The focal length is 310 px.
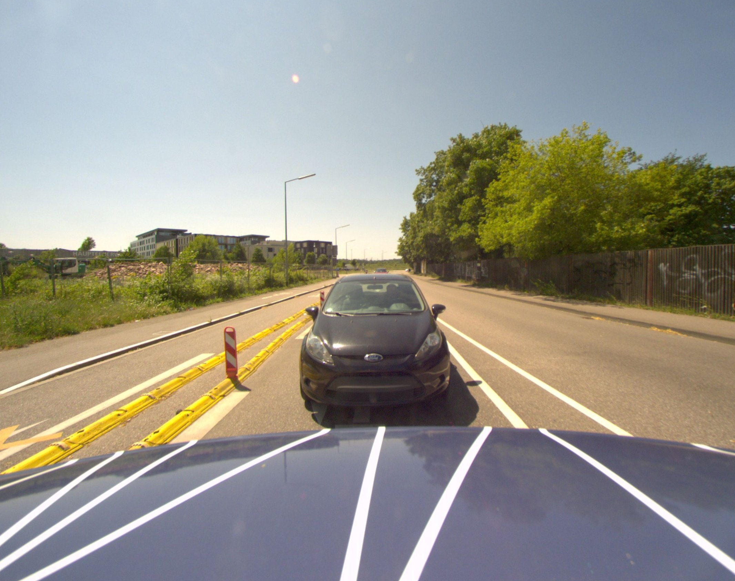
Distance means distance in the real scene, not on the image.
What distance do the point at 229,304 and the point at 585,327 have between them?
1403 centimetres

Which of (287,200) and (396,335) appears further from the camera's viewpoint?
(287,200)

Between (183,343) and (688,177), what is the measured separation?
6694 cm

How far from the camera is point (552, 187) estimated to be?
14.1 metres

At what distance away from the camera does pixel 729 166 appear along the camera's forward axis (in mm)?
41025

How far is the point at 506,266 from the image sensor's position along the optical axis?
2076 cm

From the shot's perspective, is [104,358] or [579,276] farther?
[579,276]

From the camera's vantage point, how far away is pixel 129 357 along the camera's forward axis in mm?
6533

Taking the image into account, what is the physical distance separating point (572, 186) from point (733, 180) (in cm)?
5112

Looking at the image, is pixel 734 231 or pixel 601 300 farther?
pixel 734 231

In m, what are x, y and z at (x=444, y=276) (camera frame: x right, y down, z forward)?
(8.75, -1.61, 34.84)

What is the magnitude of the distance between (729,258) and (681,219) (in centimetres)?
5046

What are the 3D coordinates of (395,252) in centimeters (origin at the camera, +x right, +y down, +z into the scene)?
(610, -820, 6586)

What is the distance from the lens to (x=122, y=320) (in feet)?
31.7

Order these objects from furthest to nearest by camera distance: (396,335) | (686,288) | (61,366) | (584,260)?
(584,260) → (686,288) → (61,366) → (396,335)

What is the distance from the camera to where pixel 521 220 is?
15404 millimetres

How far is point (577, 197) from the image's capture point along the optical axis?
13845 mm

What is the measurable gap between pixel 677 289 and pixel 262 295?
19026 mm

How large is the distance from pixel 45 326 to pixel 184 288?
5710 mm

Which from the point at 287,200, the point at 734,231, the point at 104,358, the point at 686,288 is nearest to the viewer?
the point at 104,358

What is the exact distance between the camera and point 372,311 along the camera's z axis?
599cm

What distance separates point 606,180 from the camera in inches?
573

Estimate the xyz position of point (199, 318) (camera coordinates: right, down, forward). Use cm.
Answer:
(-572, 93, 1116)
